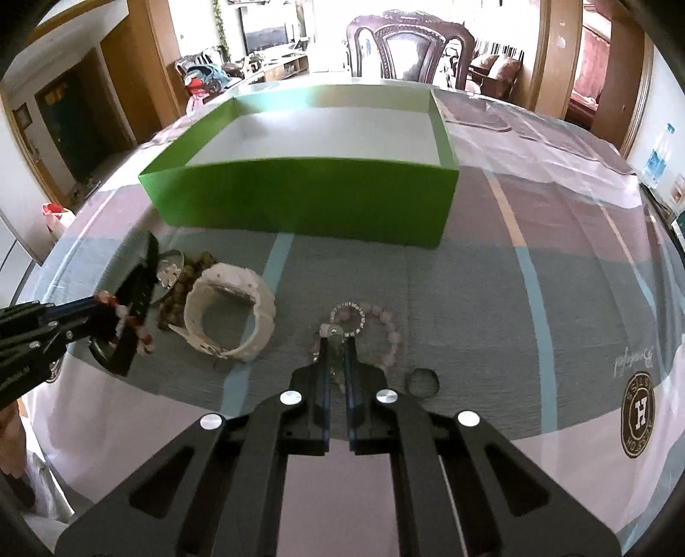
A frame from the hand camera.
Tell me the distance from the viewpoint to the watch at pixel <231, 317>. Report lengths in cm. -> approx. 17.8 centimetres
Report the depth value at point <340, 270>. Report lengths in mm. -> approx. 194 millimetres
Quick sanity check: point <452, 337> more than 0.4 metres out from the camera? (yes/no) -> no
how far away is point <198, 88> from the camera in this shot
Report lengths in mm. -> approx. 2021 millimetres
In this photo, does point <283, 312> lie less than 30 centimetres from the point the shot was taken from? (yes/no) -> yes
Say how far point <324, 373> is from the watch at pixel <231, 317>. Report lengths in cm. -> approx. 11.1 centimetres
